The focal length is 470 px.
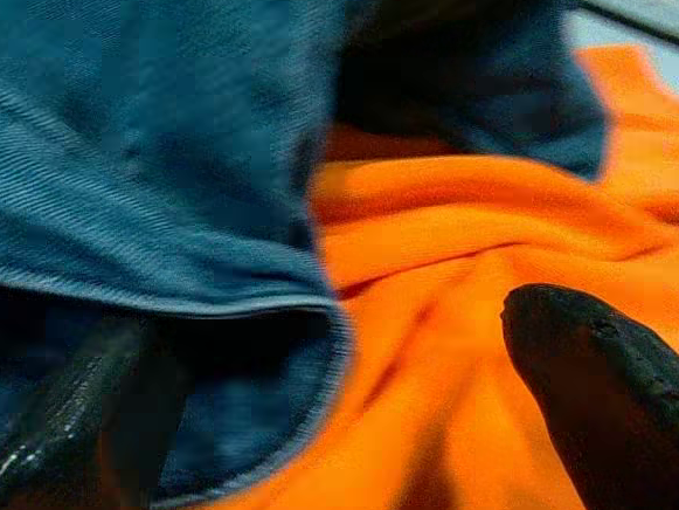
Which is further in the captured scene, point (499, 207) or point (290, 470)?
point (499, 207)

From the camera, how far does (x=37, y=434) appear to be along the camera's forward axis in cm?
5.6

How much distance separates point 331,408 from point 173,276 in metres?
0.044

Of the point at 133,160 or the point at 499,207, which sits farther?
the point at 499,207

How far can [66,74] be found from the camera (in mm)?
84

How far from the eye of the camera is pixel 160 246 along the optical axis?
0.077 m

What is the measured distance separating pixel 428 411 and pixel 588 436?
4.0 cm

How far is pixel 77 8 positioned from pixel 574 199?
0.154m

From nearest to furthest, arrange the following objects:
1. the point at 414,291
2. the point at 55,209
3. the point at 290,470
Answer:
the point at 55,209 → the point at 290,470 → the point at 414,291

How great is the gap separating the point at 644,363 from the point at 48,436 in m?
0.078

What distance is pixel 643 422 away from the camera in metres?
0.065

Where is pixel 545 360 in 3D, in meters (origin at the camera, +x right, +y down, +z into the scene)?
(0.038, 0.020, 0.089)

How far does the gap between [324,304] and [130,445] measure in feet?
0.124

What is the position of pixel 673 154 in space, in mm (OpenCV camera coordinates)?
(148, -44, 216)

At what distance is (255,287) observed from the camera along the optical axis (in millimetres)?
81

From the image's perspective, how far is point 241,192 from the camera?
3.63 inches

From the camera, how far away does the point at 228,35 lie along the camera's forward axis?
88 mm

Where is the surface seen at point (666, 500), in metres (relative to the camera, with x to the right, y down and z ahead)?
(0.044, 0.033, 0.065)

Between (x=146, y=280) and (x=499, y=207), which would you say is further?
(x=499, y=207)

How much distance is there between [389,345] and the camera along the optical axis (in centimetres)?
12.0

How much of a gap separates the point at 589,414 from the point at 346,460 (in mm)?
46

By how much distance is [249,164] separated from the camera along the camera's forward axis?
0.093 meters

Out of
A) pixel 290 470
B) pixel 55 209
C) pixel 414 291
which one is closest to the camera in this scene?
pixel 55 209
